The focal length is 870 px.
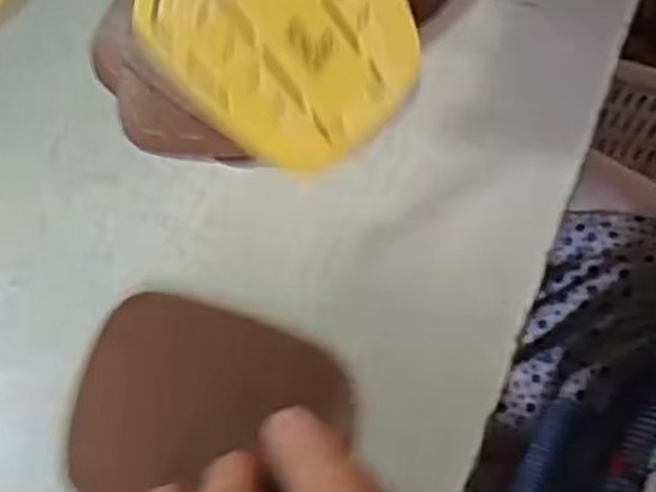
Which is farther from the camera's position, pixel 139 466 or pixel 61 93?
pixel 61 93

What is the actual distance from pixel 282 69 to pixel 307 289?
0.072m

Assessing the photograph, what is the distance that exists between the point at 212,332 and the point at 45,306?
0.057 m

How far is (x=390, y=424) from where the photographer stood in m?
0.268

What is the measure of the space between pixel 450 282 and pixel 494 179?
0.139 feet

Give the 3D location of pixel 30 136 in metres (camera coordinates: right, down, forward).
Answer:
(-0.108, -0.040, 0.312)

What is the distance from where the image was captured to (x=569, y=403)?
458 millimetres

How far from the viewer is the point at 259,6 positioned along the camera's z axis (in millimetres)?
248

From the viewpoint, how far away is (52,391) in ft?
0.885

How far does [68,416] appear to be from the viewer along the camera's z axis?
0.267m

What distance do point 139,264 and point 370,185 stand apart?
8.4cm

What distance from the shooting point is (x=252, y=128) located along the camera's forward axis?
260 mm

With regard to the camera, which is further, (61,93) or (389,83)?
(61,93)

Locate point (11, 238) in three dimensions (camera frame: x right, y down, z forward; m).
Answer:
(-0.109, -0.003, 0.292)

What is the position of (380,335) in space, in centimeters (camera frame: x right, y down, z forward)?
(1.7, 2.9, 28.1)

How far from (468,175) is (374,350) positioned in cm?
7.3

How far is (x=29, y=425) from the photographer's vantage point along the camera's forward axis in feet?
0.867

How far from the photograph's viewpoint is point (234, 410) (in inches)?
10.58

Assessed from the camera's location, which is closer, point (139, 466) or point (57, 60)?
point (139, 466)

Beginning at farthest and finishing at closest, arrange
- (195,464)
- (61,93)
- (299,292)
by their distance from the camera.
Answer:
(61,93) > (299,292) > (195,464)

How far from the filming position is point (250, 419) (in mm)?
267

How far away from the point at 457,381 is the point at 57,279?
13.5 centimetres

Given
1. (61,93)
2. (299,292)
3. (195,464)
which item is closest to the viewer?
(195,464)
